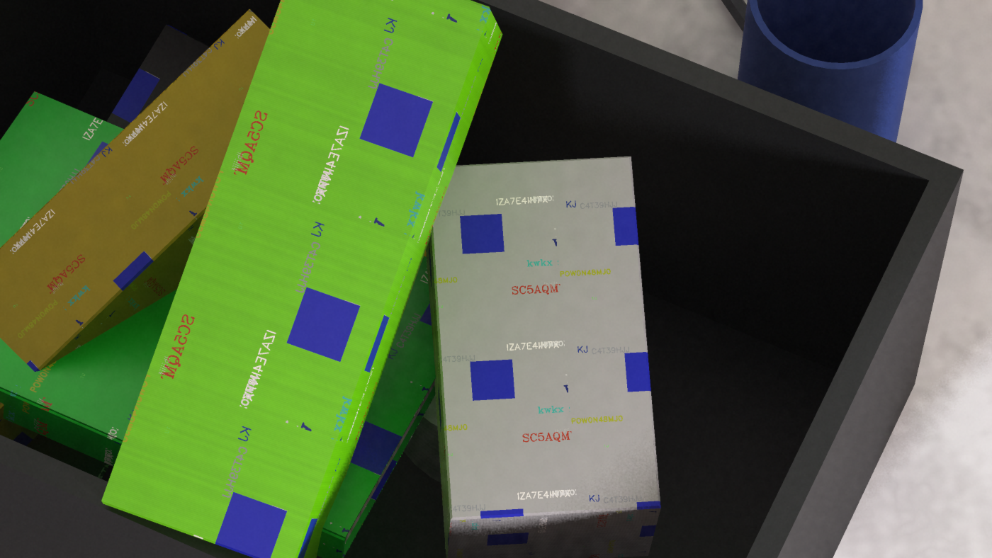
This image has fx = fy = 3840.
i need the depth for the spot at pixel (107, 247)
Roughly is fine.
1.4 metres

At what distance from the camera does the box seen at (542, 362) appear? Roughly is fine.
1.4 metres

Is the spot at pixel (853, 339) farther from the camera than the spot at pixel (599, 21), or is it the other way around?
The spot at pixel (599, 21)

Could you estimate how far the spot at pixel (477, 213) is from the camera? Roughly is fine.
1.4 metres

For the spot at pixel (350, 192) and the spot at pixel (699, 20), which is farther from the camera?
The spot at pixel (699, 20)

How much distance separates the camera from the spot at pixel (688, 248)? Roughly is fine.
1.5 metres

